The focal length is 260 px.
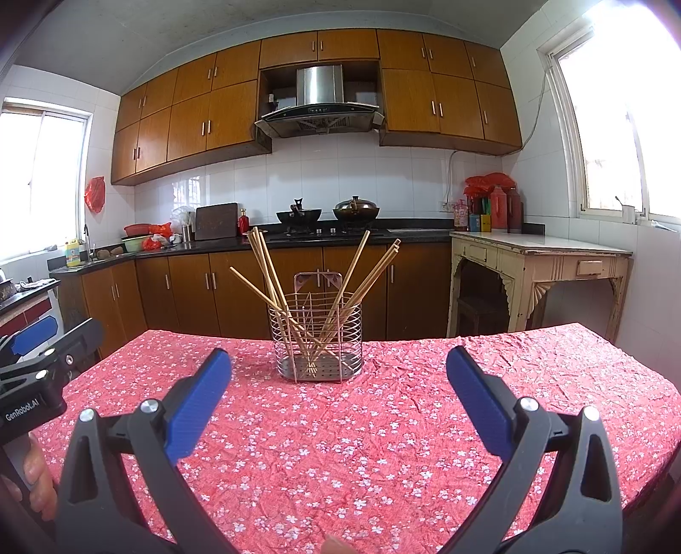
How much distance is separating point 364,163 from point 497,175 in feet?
3.557

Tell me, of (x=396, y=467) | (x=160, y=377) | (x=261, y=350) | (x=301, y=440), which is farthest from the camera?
(x=261, y=350)

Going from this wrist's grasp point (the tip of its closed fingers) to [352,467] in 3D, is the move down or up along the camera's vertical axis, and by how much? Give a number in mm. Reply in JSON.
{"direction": "down", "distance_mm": 168}

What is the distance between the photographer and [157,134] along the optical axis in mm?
1510

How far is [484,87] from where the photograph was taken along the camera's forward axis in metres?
1.346

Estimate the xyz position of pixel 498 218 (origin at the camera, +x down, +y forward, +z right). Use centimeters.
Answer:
(-41.9, 155.9, 111.1)

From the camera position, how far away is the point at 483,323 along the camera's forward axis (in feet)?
3.560

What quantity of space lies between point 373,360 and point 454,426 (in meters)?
0.208

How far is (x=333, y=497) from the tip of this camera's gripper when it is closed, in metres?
0.187

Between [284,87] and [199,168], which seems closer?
[284,87]

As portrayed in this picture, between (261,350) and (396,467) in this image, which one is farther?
(261,350)

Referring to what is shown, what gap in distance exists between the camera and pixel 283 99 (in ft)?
5.791

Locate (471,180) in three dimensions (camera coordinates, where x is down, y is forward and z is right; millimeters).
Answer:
(-774, 1795, 1047)

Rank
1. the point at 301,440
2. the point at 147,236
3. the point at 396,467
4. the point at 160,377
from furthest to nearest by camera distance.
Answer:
the point at 147,236 → the point at 160,377 → the point at 301,440 → the point at 396,467

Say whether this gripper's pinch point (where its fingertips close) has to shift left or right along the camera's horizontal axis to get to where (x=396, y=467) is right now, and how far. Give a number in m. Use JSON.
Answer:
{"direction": "right", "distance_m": 0.060}

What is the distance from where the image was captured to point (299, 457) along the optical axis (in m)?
0.244

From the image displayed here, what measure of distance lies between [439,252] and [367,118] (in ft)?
3.333

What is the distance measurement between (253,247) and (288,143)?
5.830 feet

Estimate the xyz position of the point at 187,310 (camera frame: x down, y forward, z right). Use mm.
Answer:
(225, 1609, -1065)

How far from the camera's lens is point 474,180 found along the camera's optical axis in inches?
69.71

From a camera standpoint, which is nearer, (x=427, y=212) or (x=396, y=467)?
(x=396, y=467)

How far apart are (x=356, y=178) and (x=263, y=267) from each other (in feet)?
5.513

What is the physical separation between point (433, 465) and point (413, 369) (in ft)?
0.689

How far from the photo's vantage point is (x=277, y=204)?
1966 mm

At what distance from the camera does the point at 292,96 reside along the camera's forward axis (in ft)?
5.772

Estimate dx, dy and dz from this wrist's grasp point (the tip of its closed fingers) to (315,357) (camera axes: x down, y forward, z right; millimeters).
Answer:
(87, 269, -40)

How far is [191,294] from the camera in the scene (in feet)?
5.176
